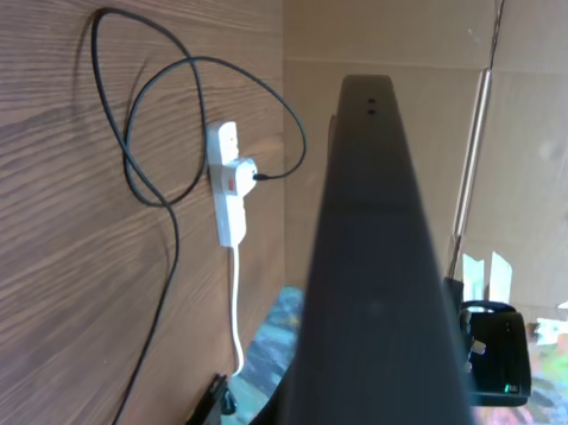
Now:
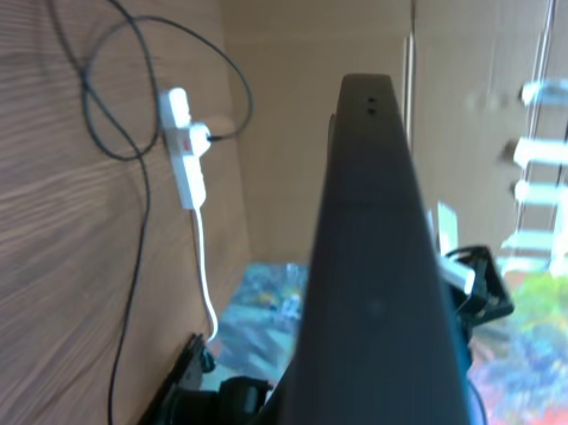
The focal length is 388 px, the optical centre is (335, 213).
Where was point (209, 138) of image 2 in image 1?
[256, 176]
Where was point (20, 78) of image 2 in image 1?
[55, 138]
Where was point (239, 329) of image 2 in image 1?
[265, 348]
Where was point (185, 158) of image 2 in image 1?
[228, 197]
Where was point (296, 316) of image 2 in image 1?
hidden
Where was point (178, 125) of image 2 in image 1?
[225, 162]
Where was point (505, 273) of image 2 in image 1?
[558, 336]
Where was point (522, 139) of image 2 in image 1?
out of view
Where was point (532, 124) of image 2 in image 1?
out of view
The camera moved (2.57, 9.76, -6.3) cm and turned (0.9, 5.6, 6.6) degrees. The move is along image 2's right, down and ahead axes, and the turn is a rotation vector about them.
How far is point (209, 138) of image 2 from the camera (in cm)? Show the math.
In image 1: (256, 176)
Lens distortion: small
With the camera's turn undone = (256, 176) rotated by (-0.9, -5.6, -6.6) degrees = (212, 193)
Disparity in y = 193 - 138 = 55 px
Pixels from centre = 193 - 213 = -20 px
Depth = (focal length · move down - pixels from centre · move ahead) / disparity = (388 · 9.76 - (-20) · (-6.3)) / 55 = (3786.88 - 126) / 55 = 3660.88 / 55 = 66.6 cm
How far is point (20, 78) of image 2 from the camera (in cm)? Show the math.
In image 1: (55, 138)
Lens distortion: small
With the camera's turn undone = (55, 138) rotated by (-0.9, -5.6, -6.6) degrees = (-14, 176)
Disparity in y = 176 - 78 = 98 px
Pixels from centre = 176 - 213 = -37 px
Depth = (focal length · move down - pixels from centre · move ahead) / disparity = (388 · 9.76 - (-37) · (-6.3)) / 98 = (3786.88 - 233.1) / 98 = 3553.78 / 98 = 36.3 cm
